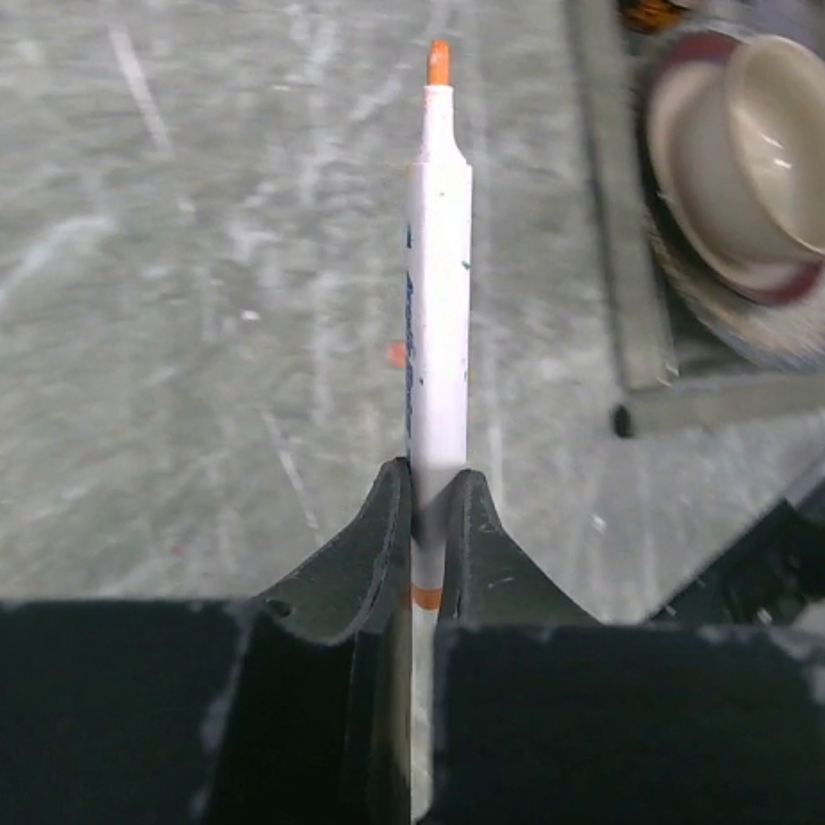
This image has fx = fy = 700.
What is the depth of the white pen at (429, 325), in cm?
13.5
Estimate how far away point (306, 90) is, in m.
0.358
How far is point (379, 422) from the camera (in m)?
0.356
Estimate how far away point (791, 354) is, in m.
0.507
